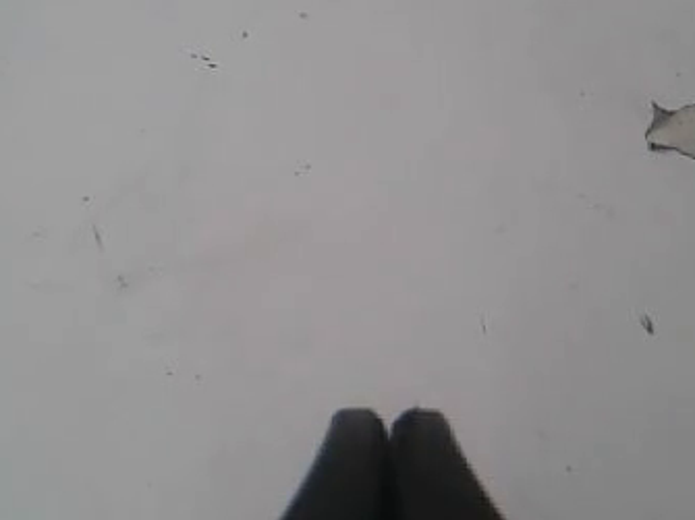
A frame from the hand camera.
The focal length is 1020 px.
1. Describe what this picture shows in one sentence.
Two dark gripper fingers point in from the bottom over a scuffed whitish surface, with a small pale, ragged-edged shape at the right edge.
2. I'm wondering how far the small pale scrap located at column 681, row 131 is from the white table located at column 127, row 73. Give it in cm.
Straight line: 16.1 cm.
3. Which of the white table located at column 127, row 73 and pixel column 467, row 510 is at the front, depth-wise?
Looks like pixel column 467, row 510.
4. Estimate the real-world distance between pixel column 79, row 376 and pixel column 467, row 510. Give it in cm.
Approximately 16.5 cm.
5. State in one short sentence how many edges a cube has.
A cube has twelve edges.
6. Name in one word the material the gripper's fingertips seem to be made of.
Rubber
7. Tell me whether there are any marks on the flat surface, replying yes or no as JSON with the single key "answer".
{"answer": "yes"}
8. What distance is the small pale scrap located at column 681, row 131 from the camera at (cm)?
29.1 cm from the camera.
